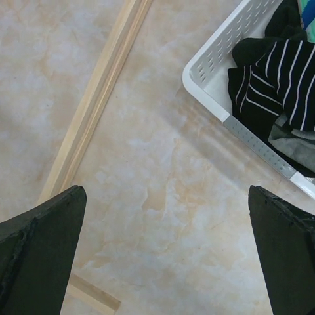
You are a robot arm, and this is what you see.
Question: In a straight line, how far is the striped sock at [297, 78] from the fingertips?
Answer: approximately 19.2cm

